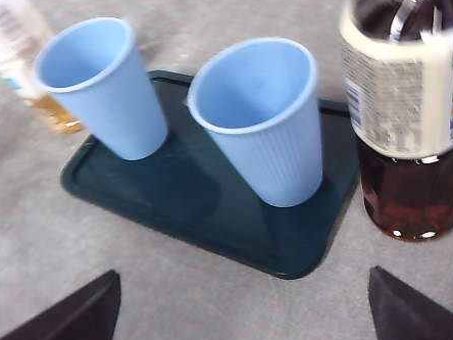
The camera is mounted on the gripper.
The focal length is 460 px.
> Turn this picture upside down. Is the dark tea bottle @ (x=408, y=103) then on the left or right of the cups?
Left.
> Someone behind the camera is looking at the dark tea bottle @ (x=408, y=103). Which way should they turn their head to see the cups, left or right?
Left.
> Suppose both were swapped for identical balls at the same spots. Which ball would appear tinier, the cups or the dark tea bottle @ (x=408, y=103)?
The cups.
> If the gripper traveled in a straight line from the camera to each object, which trip would be shorter, the dark tea bottle @ (x=408, y=103) or the cups?
The dark tea bottle.
